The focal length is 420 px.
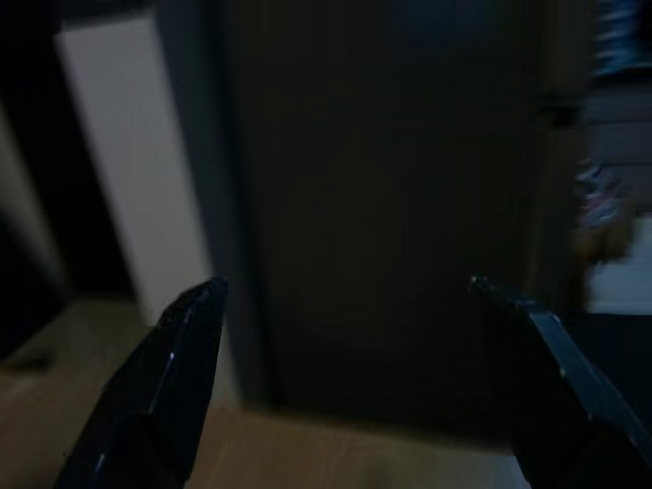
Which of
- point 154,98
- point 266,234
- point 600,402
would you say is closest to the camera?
point 600,402

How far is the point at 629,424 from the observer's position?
2.43 inches

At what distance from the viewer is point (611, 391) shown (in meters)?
0.07

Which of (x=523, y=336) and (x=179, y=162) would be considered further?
(x=179, y=162)

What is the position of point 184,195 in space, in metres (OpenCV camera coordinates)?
(-0.228, -0.073, 0.659)

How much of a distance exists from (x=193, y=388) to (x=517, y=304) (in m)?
0.07

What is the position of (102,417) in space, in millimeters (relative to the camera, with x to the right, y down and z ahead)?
(-35, 28, 64)

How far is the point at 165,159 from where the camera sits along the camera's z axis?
632mm

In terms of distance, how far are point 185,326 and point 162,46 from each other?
566 millimetres

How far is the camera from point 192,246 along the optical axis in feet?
2.35

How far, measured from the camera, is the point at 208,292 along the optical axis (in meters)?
0.10

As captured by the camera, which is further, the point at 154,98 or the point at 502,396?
the point at 154,98

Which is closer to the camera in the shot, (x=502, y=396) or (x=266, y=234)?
(x=502, y=396)

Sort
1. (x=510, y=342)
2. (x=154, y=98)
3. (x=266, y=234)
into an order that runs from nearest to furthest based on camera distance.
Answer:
(x=510, y=342), (x=154, y=98), (x=266, y=234)

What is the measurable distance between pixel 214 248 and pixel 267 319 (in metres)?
0.19

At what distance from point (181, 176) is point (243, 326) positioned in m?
0.32

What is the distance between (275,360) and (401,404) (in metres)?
0.27

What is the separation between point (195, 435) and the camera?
0.08 m

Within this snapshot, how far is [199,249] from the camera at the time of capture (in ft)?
2.34

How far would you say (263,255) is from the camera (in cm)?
76.0

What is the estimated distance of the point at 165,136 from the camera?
611mm

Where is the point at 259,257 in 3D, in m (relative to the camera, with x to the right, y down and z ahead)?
(-0.127, 0.030, 0.762)
